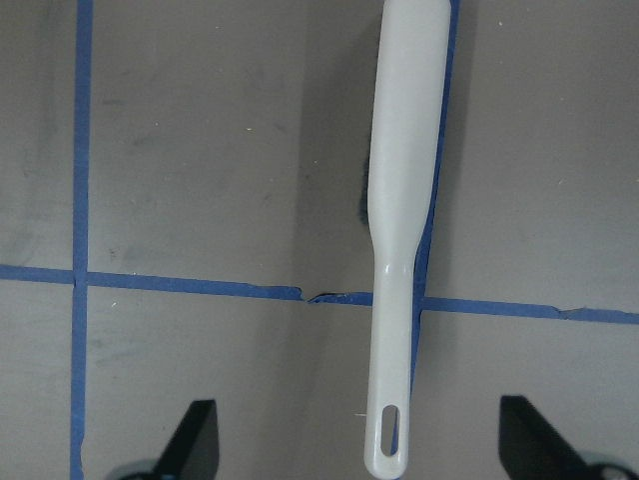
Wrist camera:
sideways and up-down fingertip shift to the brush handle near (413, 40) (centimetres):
3.9 right / 16.0 up
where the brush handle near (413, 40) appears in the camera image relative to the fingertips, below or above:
above
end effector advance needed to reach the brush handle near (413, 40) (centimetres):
11.2
